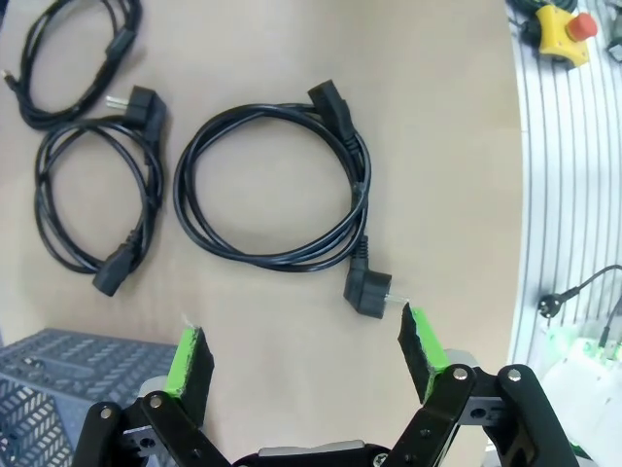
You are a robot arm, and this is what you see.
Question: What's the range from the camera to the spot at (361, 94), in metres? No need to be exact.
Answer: It's roughly 0.28 m from the lens.

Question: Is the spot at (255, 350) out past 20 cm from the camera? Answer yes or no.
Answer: yes

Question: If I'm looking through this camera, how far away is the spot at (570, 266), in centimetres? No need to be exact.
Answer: I'd estimate 44 cm.

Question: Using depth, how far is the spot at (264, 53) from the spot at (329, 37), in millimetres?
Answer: About 58 mm.

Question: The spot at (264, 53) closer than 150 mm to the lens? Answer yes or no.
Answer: no

